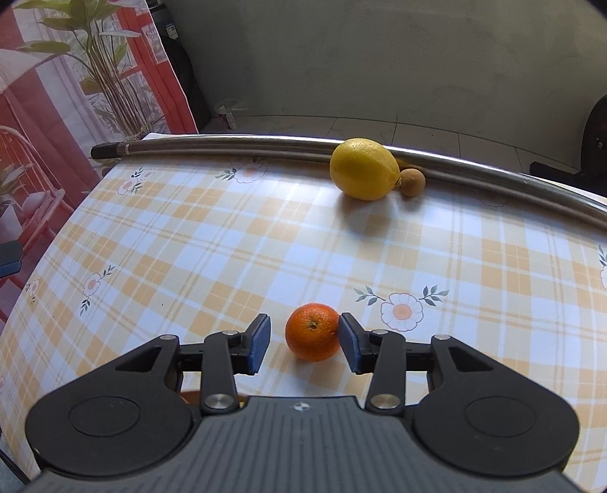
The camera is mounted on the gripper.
Hey, how wide's the lemon located at 363,168? I need it in millimeters. A rough figure will do.
Answer: 60 mm.
Guess how far the lemon located at 363,168 is from the lens. I need it in millimeters. A rough figure will do.
Answer: 228 mm.
